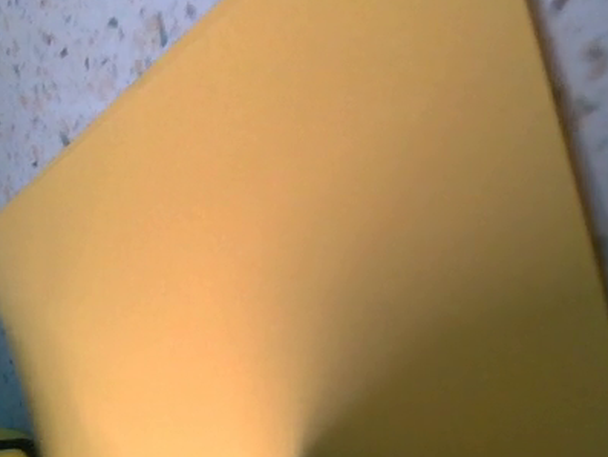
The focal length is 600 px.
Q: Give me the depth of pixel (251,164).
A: 8.2 centimetres
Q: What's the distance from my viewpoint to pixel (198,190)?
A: 9.3 centimetres
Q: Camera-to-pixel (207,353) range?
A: 10.2 centimetres
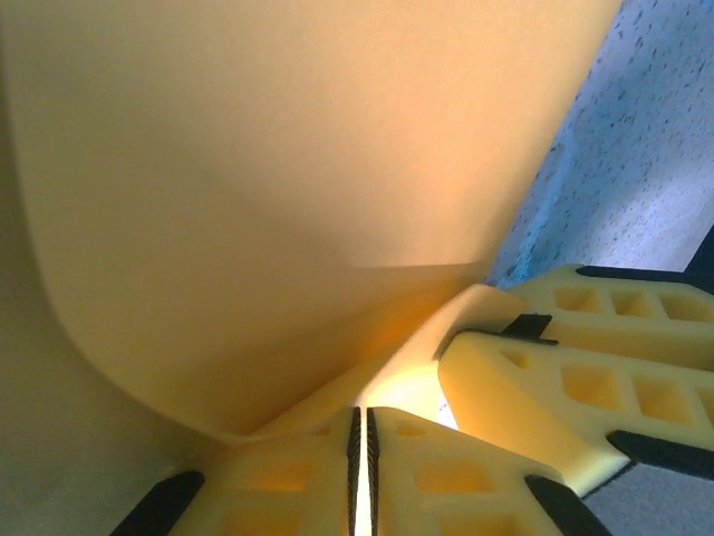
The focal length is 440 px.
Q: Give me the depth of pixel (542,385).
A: 8.4 centimetres
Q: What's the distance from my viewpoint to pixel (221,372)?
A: 6.3 centimetres
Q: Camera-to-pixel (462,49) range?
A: 6.3 centimetres
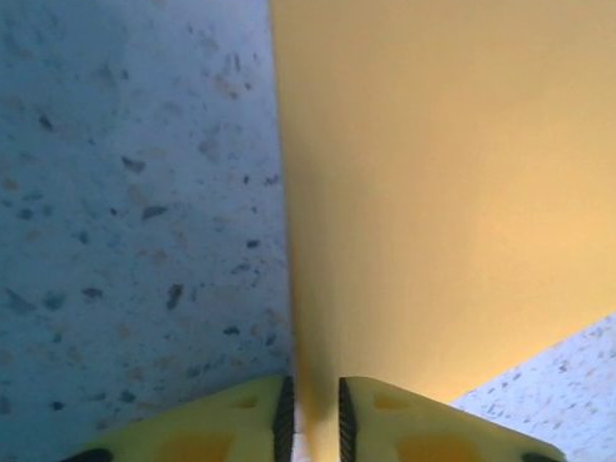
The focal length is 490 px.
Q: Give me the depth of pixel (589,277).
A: 14.0 centimetres
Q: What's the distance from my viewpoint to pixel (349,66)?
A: 8.2 centimetres
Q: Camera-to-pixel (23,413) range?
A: 7.0 centimetres
